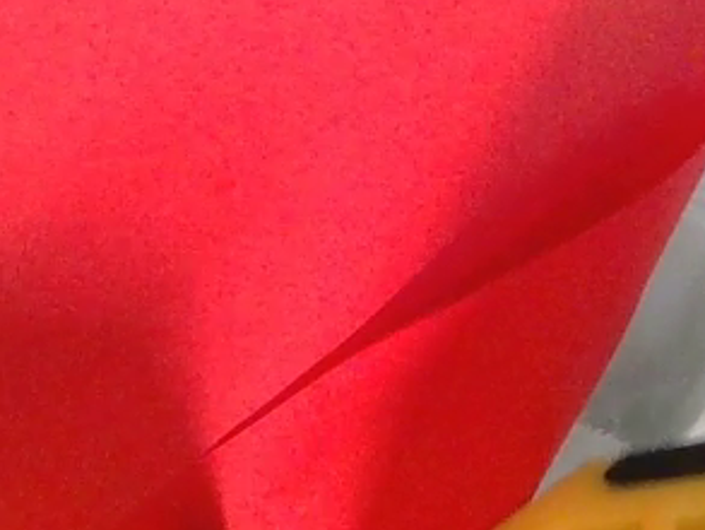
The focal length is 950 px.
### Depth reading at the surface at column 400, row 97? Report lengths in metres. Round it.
0.09 m or so.

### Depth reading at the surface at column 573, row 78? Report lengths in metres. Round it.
0.11 m or so.

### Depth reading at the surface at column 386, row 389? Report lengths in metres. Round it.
0.10 m or so.

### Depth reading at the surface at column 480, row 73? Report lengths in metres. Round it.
0.10 m or so.

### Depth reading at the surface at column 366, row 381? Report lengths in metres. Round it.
0.10 m or so.

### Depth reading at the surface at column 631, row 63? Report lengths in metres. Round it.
0.11 m or so.

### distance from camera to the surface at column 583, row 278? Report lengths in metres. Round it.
Around 0.12 m.

